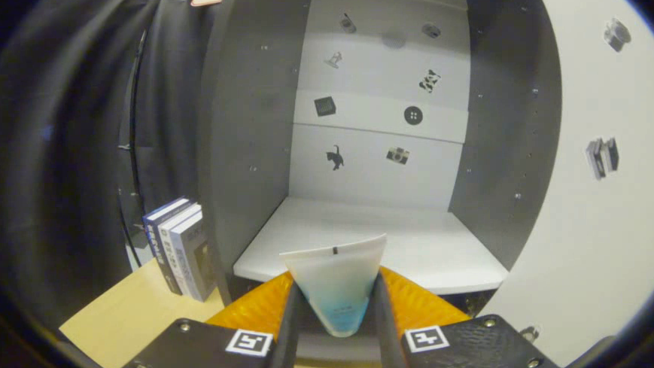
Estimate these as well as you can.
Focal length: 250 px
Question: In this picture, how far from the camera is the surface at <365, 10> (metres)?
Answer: 0.398 metres

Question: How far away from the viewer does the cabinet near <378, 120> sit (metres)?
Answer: 0.455 metres

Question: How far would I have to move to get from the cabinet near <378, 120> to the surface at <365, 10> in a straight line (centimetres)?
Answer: 29.2 centimetres

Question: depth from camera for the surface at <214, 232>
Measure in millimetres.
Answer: 208 millimetres

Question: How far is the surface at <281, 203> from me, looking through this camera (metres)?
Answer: 0.458 metres

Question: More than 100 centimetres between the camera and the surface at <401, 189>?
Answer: no

